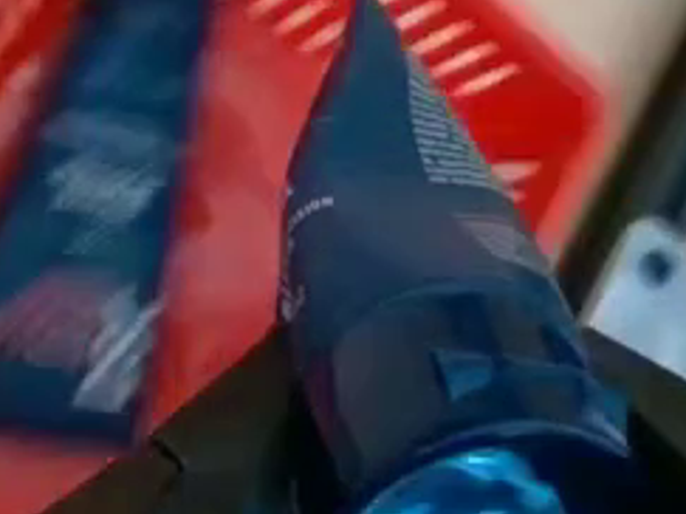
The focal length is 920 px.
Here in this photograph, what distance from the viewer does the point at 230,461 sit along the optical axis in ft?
0.235

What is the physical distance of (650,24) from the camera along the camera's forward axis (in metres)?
0.274

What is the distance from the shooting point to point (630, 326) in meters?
0.253

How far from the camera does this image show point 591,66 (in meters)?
0.265

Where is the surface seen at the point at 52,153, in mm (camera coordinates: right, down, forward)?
(-59, -21, 184)

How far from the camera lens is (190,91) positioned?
195 millimetres

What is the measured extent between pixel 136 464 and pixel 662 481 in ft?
0.139

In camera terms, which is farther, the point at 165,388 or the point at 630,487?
the point at 165,388

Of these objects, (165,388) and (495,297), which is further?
(165,388)

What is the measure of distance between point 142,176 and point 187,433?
0.398 feet

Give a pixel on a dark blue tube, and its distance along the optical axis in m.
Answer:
[390,227], 0.089 m

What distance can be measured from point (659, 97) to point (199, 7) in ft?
0.480

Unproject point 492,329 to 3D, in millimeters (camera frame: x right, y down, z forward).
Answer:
(13, 6, 79)

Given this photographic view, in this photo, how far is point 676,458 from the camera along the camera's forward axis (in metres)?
0.074

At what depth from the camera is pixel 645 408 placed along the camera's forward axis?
82mm

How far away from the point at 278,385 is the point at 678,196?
20.2 cm

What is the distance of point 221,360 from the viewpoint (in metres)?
0.213

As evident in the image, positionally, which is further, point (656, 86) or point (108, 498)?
point (656, 86)
